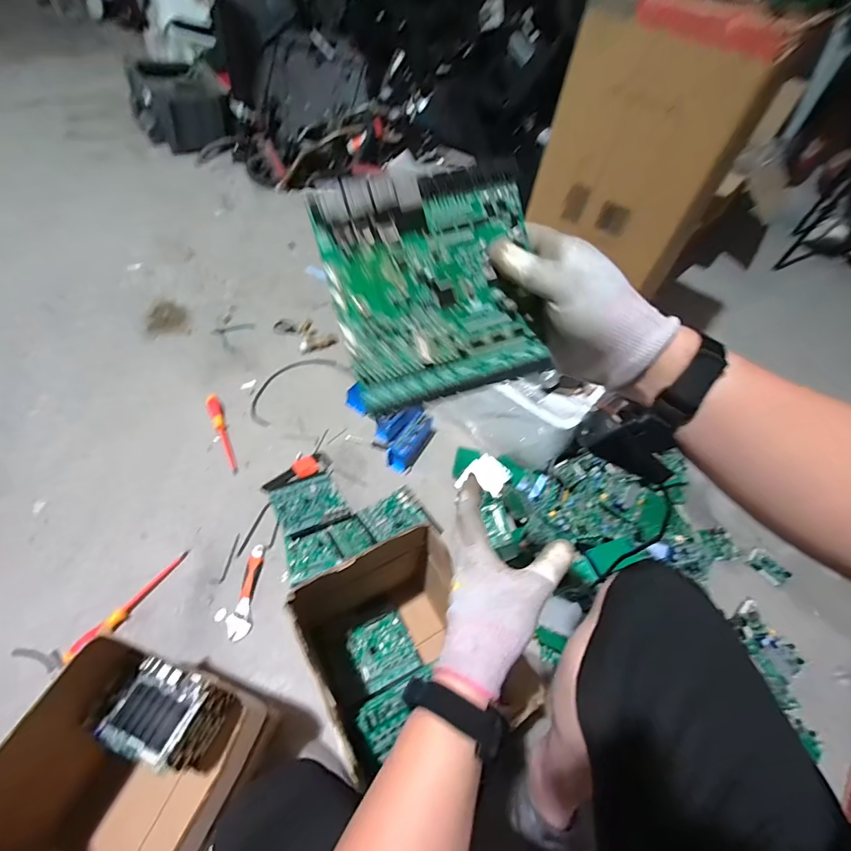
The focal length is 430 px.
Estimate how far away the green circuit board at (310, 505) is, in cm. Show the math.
Opposite edges: (276, 517), (338, 491)
Physical size parallel to the image plane ≈ 16.1 cm
Size in the image = √((338 - 276)² + (517 - 491)²) = 67 px
Depth = focal length · physical size / size in the image = 430 · 16.1 / 67 = 103.3 cm
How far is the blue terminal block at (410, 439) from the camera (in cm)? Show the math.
Opposite edges: (433, 420), (390, 467)
Physical size parallel to the image plane ≈ 17.1 cm
Size in the image = √((433 - 390)² + (467 - 420)²) = 64 px
Depth = focal length · physical size / size in the image = 430 · 17.1 / 64 = 114.9 cm
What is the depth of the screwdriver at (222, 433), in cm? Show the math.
Opposite edges: (210, 395), (236, 473)
Physical size parallel to the image plane ≈ 21.3 cm
Size in the image = √((236 - 210)² + (473 - 395)²) = 82 px
Depth = focal length · physical size / size in the image = 430 · 21.3 / 82 = 111.7 cm
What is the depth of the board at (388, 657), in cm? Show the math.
Opposite edges: (367, 621), (396, 680)
Physical size parallel to the image plane ≈ 13.0 cm
Size in the image = √((396 - 367)² + (680 - 621)²) = 66 px
Depth = focal length · physical size / size in the image = 430 · 13.0 / 66 = 84.7 cm
